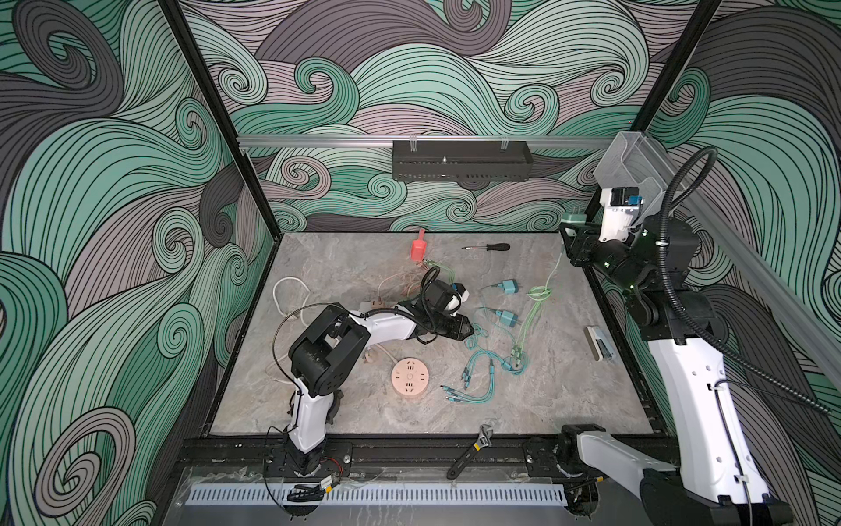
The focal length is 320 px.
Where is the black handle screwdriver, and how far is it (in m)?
(490, 247), 1.182 m
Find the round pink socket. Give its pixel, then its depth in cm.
(410, 378), 85.5 cm
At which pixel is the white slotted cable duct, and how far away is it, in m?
(544, 494), 0.713 m
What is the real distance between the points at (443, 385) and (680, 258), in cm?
62.0
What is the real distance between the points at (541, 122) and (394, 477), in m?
1.023
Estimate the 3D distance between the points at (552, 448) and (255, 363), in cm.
81.3
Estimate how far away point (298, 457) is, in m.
0.631
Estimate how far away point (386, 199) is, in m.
1.164
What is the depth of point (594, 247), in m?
0.552
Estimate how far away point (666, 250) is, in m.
0.424
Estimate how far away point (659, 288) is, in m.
0.454
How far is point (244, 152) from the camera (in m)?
0.995
